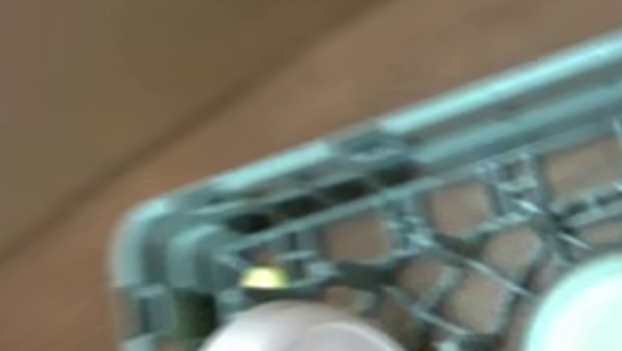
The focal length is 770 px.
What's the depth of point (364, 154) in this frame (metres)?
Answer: ~0.388 m
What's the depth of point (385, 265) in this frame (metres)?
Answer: ~0.452 m
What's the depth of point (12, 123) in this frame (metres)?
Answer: ~0.474 m
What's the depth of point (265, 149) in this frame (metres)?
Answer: ~0.518 m
